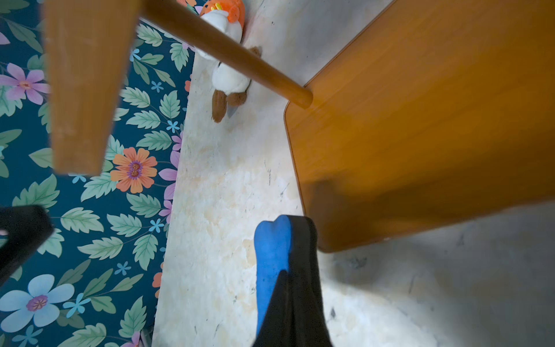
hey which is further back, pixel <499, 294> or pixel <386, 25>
Between pixel <499, 294> and pixel <386, 25>, the one lying at greater depth is pixel <386, 25>.

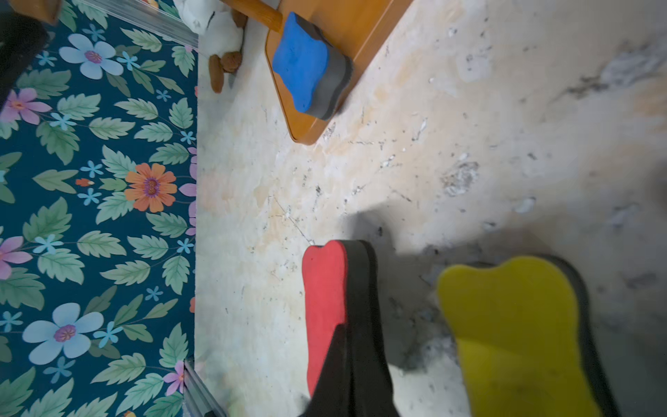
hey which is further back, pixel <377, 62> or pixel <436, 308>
Between pixel <377, 62> and pixel <436, 308>, the one lying at greater depth is pixel <377, 62>.

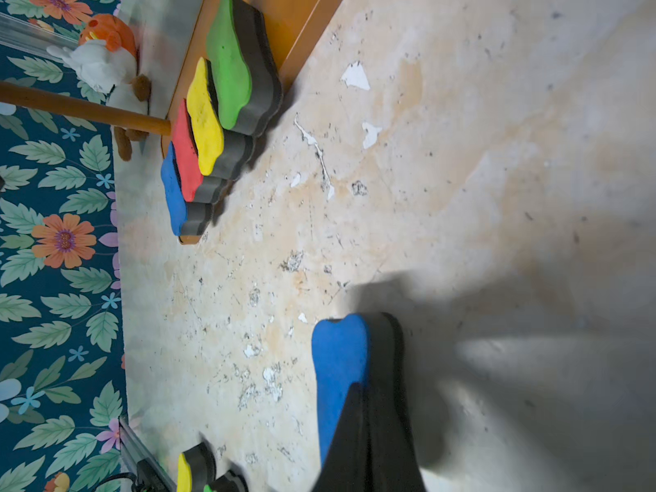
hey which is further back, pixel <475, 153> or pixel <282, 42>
Between pixel <475, 153> and pixel <282, 42>, the one lying at greater depth is pixel <282, 42>.

